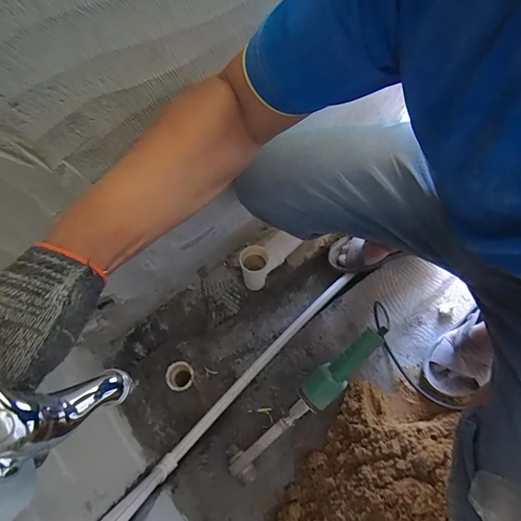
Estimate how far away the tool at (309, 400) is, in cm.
57.6
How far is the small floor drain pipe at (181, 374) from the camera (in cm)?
70.9
